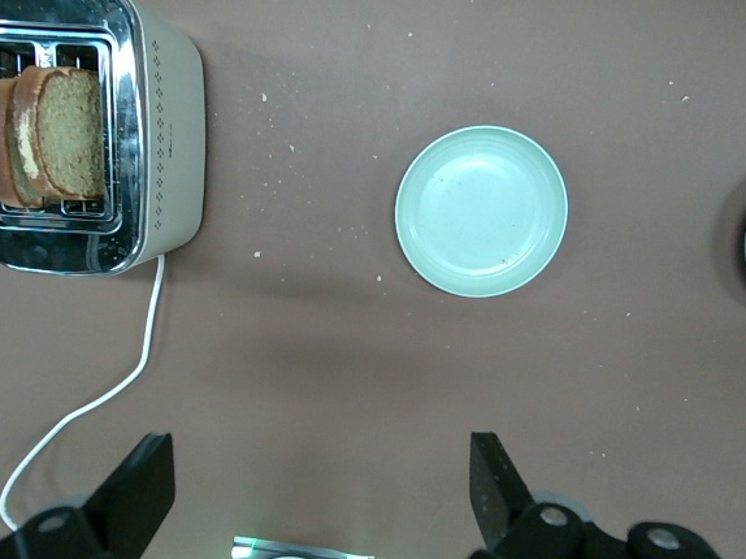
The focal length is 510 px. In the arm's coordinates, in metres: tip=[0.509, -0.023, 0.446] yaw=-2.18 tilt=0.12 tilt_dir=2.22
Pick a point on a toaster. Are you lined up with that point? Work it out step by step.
Toaster: pixel (48, 16)
Spot straight below the gripper: (360, 229)
Offset right in the picture ≈ -0.241 m
Offset up in the picture ≈ 0.202 m
Picture right, in the arm's axes = (cos(yaw), sin(yaw)) = (cos(-2.18), sin(-2.18)) = (-0.572, -0.820)
Picture up, in the arm's axes = (-sin(yaw), cos(yaw)) = (0.820, -0.572)
Move = offset right × picture right + offset up × picture up = -0.241 × (-0.572, -0.820) + 0.202 × (0.820, -0.572) = (0.303, 0.082) m
New position = tip + move = (0.509, -0.023) + (0.303, 0.082) = (0.812, 0.059) m
Distance to move = √(0.303² + 0.082²) = 0.314 m
Lined up (within 0.02 m)? 0.314 ≥ 0.02, so no
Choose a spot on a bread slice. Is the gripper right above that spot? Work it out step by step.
Bread slice: pixel (8, 182)
Spot straight below the gripper: (360, 229)
Offset right in the picture ≈ -0.263 m
Offset up in the picture ≈ 0.073 m
Picture right, in the arm's axes = (cos(yaw), sin(yaw)) = (cos(-2.18), sin(-2.18)) = (-0.572, -0.820)
Picture up, in the arm's axes = (-sin(yaw), cos(yaw)) = (0.820, -0.572)
Move = offset right × picture right + offset up × picture up = -0.263 × (-0.572, -0.820) + 0.073 × (0.820, -0.572) = (0.210, 0.174) m
New position = tip + move = (0.509, -0.023) + (0.210, 0.174) = (0.719, 0.151) m
Distance to move = √(0.210² + 0.174²) = 0.273 m
Lined up (within 0.02 m)? 0.273 ≥ 0.02, so no
